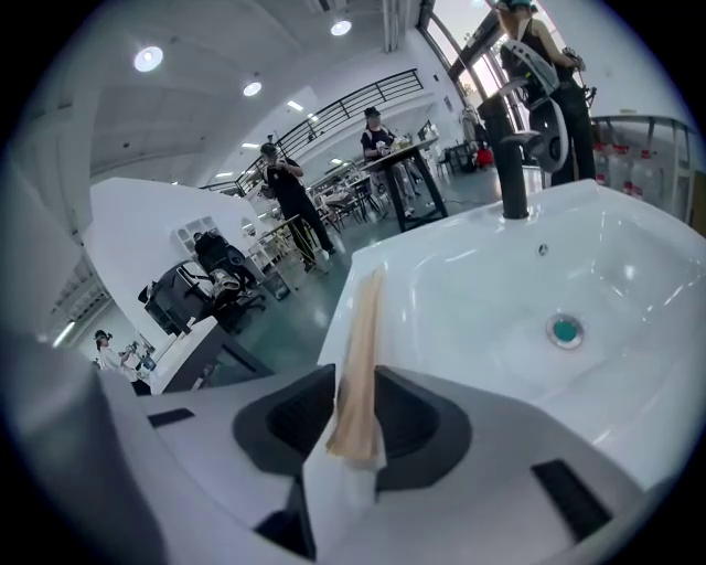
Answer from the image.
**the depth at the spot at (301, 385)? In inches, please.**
It's roughly 2.9 in from the lens.

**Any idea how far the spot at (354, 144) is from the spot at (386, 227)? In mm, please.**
Around 3405 mm, point to point.

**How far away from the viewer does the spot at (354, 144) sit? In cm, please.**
Close to 369.3 cm.

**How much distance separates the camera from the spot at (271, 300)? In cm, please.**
Roughly 190.2 cm.

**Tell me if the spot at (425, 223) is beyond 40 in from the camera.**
Yes.

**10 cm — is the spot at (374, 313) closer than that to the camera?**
No.

